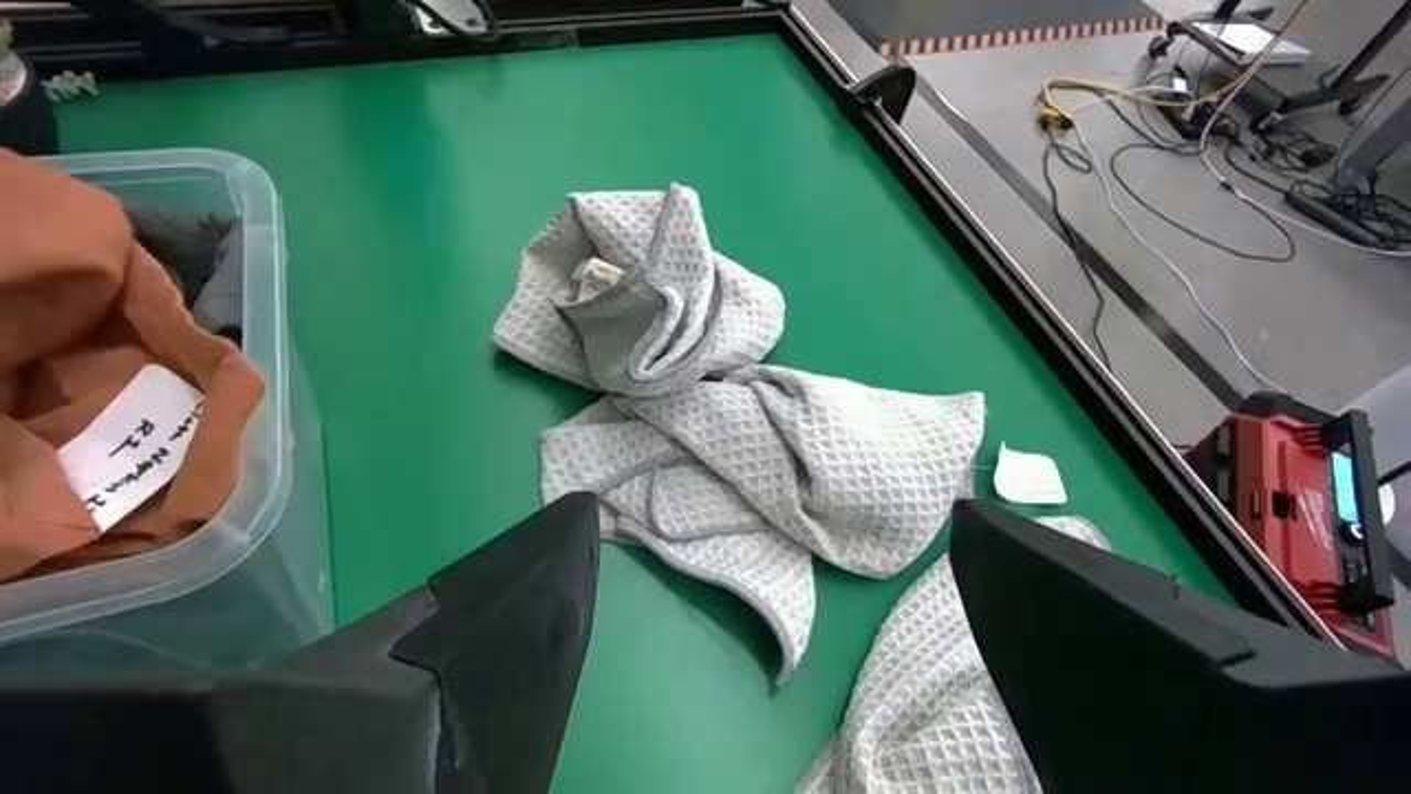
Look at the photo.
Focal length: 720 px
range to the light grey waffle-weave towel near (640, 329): 37 centimeters
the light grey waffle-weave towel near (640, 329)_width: 15 centimeters
